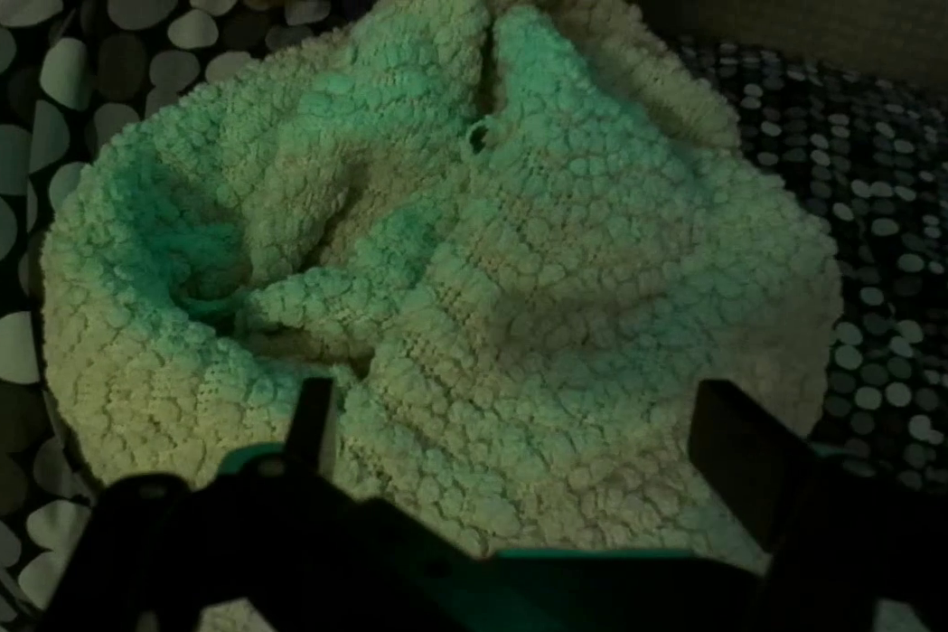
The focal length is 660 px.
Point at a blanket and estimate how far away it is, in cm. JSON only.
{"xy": [525, 272], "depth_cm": 24.8}
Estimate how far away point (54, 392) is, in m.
0.292
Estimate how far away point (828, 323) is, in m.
0.283
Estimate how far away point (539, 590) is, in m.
0.086
